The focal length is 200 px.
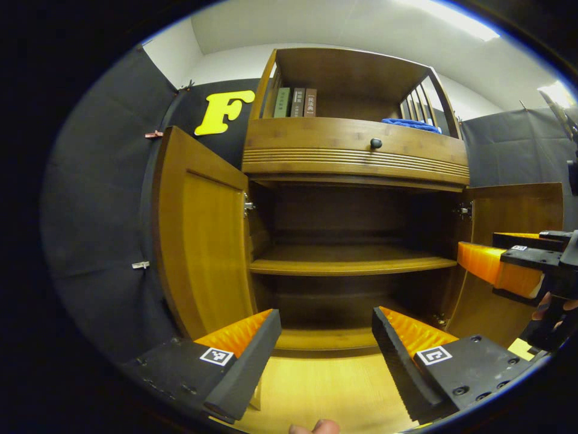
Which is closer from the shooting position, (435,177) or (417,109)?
(435,177)

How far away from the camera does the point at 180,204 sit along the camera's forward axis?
0.158 m

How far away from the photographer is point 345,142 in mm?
372

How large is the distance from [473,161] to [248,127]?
4.536 ft

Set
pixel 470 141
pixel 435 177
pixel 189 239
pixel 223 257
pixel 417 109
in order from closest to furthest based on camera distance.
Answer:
1. pixel 189 239
2. pixel 223 257
3. pixel 435 177
4. pixel 417 109
5. pixel 470 141

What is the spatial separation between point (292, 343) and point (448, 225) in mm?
615

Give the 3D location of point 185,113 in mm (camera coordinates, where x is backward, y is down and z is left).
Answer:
(-815, -643, 613)

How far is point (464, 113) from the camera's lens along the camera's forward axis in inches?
31.56

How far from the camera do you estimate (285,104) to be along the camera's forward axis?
601 millimetres

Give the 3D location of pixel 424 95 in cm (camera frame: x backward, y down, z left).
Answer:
(-45.2, -54.0, -48.0)

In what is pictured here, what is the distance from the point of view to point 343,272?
1.269 feet

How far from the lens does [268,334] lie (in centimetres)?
11.4

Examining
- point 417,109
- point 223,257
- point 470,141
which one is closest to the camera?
point 223,257

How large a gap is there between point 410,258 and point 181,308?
20.90 inches

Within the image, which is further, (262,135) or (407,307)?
(407,307)

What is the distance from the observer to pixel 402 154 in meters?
0.352

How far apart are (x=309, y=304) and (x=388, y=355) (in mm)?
738

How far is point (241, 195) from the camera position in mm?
382

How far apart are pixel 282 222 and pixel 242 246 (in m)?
0.412

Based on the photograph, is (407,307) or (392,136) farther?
(407,307)

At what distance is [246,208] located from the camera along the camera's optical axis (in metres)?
0.406

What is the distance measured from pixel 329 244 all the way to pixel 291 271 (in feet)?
1.153

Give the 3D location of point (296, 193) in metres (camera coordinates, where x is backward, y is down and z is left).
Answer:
(-0.777, -0.110, -0.029)
